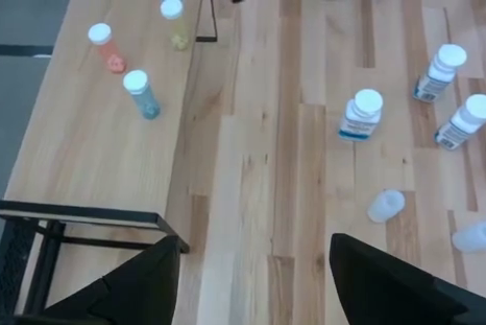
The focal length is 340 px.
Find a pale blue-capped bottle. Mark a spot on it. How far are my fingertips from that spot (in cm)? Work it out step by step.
Where the fingertips would meet: pixel (254, 251), depth ≈ 11.0 cm
Pale blue-capped bottle: pixel (135, 79), depth ≈ 36.2 cm
Ahead = object depth − fingertip depth = 36.2 − 11.0 = 25.2 cm
Right of the fingertips ≈ -10.5 cm
Down from the fingertips ≈ -13.9 cm
Total distance = √(ahead² + right² + down²) = √(25.2² + (-10.5)² + (-13.9)²) = 30.6 cm
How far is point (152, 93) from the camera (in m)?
0.388
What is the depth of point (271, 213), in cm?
51.6
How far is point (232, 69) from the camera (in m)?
0.613
